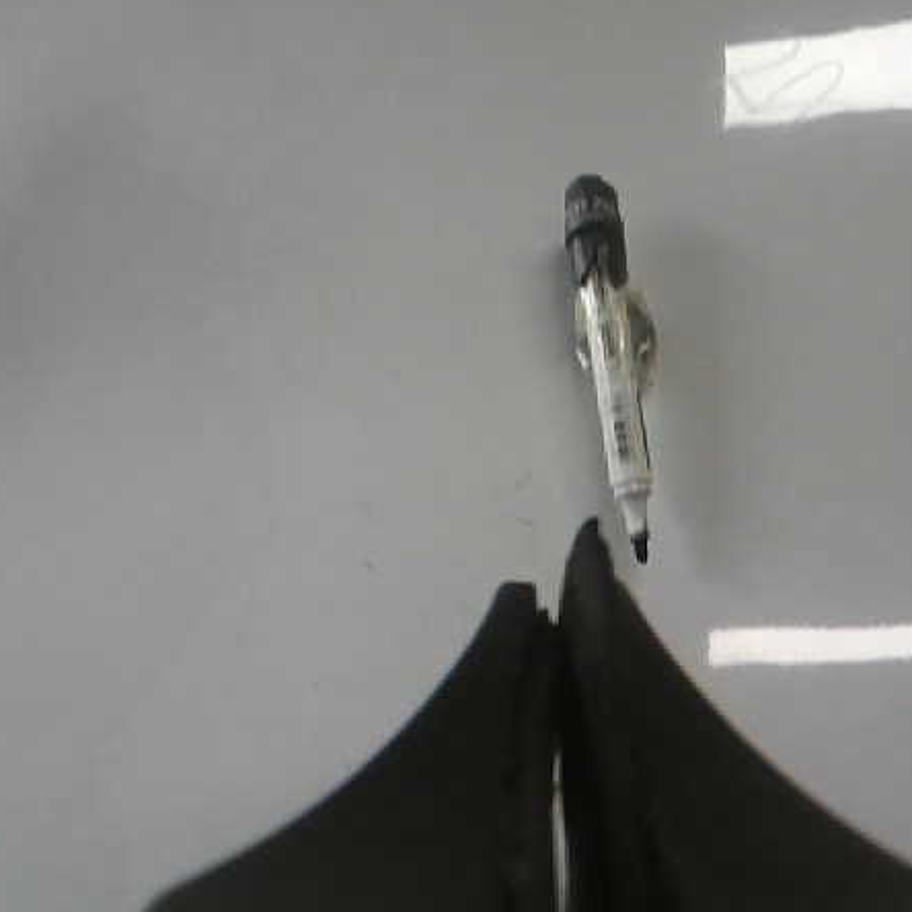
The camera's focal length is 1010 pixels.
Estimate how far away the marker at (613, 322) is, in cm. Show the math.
True span ≈ 13.4 cm
Endpoints: (600, 180), (635, 554)
Apparent span = √((635 - 600)² + (554 - 180)²) = 376 px
Depth = focal length · true span / apparent span = 1010 · 13.4 / 376 = 36.0 cm
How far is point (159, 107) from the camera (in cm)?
42.2
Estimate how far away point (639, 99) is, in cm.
40.2
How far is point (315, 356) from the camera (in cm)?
38.5
